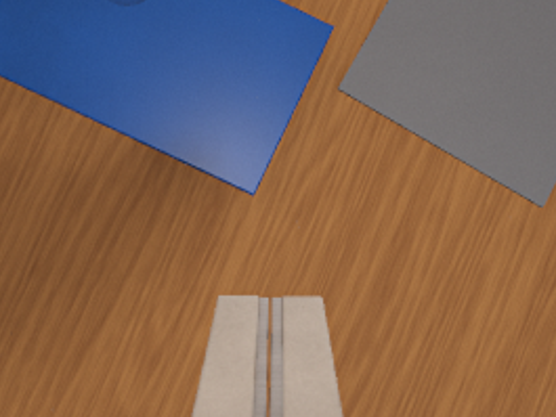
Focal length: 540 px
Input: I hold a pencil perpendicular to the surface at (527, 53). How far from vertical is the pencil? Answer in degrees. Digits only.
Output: 0
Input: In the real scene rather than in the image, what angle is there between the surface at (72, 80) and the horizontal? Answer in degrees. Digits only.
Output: 0
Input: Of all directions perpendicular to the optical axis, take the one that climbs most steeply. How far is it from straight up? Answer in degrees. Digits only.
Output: 87
